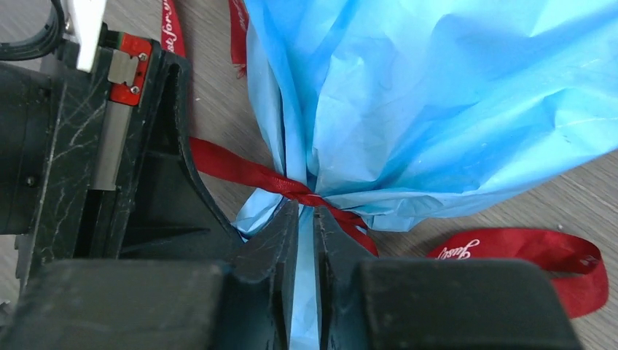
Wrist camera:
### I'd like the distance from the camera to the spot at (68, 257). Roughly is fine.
Maybe 10 cm.

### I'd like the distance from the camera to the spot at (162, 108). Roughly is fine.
Maybe 12 cm.

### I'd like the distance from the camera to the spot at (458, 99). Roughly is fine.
Maybe 14 cm.

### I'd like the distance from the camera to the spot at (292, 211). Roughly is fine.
Maybe 13 cm.

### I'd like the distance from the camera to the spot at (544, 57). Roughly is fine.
Maybe 13 cm.

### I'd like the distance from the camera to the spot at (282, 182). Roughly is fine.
Maybe 16 cm.

